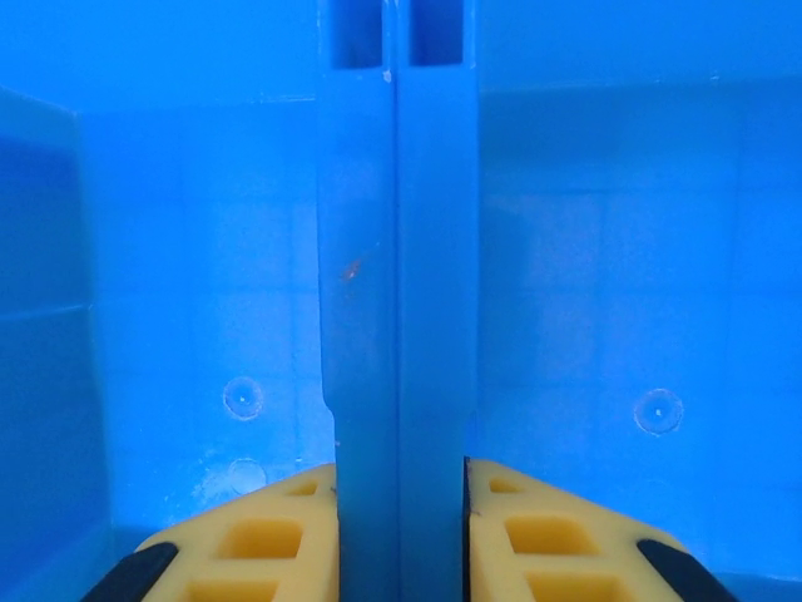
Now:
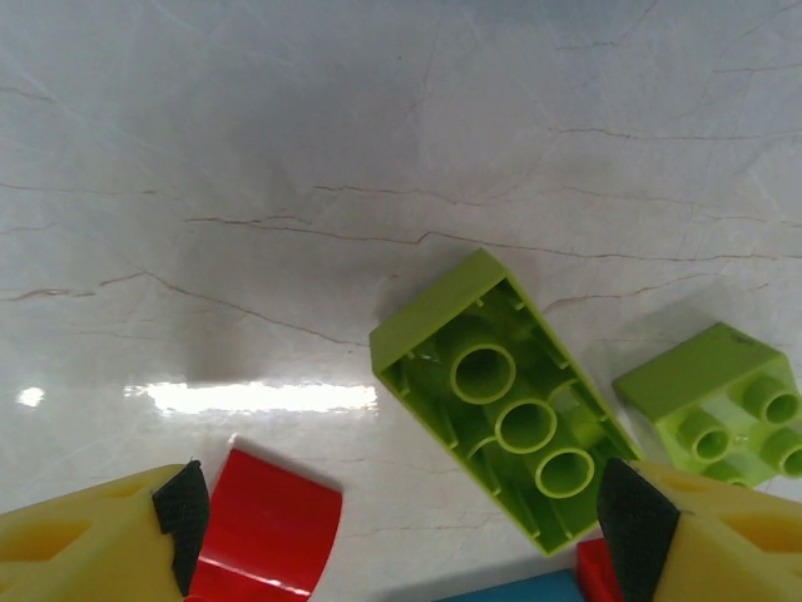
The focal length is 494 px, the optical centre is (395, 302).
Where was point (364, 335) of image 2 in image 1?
out of view
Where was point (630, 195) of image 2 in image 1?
out of view
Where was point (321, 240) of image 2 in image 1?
out of view
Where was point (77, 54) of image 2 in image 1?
out of view
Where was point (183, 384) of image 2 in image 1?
out of view
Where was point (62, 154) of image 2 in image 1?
out of view
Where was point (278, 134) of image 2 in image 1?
out of view
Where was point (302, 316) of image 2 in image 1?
out of view
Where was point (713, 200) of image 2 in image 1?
out of view
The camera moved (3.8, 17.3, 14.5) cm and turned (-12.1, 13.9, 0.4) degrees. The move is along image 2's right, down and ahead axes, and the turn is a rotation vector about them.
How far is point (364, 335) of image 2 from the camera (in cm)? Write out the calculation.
Match in image 1: out of view, so can't triangulate
Depth ~ 11.4 cm
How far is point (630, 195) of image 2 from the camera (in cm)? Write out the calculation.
Match in image 1: out of view, so can't triangulate
Depth ~ 10.9 cm
